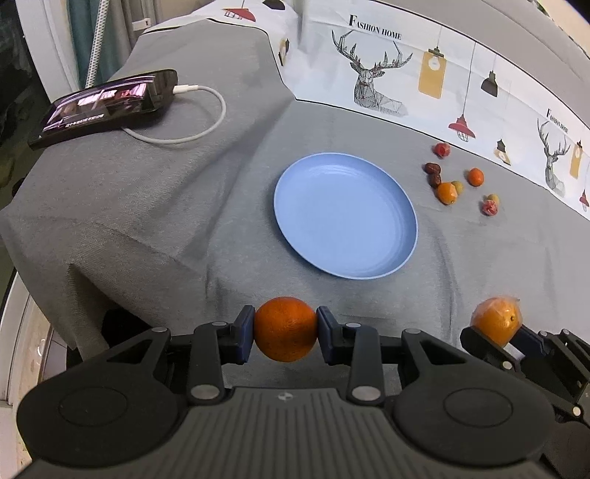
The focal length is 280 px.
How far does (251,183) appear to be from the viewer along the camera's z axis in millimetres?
364

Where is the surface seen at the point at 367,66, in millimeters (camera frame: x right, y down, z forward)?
(177, -404, 502)

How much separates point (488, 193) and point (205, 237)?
532 mm

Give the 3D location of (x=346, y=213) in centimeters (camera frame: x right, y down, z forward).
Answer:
(8.0, -4.5, 36.9)

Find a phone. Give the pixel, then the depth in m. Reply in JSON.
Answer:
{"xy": [107, 105], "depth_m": 0.186}

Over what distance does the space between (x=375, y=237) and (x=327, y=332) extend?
0.267 meters

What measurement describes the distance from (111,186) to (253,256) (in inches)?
7.17

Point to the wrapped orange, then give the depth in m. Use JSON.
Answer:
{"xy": [495, 320], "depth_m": 0.143}

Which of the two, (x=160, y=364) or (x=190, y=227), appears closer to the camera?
(x=160, y=364)

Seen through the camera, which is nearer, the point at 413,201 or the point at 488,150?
the point at 413,201

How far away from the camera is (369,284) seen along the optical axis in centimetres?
32.7

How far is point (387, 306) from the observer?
0.317m

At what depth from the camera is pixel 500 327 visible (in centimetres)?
14.0

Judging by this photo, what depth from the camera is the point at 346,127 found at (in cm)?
46.7

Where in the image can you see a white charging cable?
(192, 137)

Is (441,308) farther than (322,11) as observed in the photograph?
No

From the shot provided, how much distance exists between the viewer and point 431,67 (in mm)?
475

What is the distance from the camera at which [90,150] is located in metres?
0.176

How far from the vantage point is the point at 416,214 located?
1.285 feet

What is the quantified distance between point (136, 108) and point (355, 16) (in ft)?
1.766
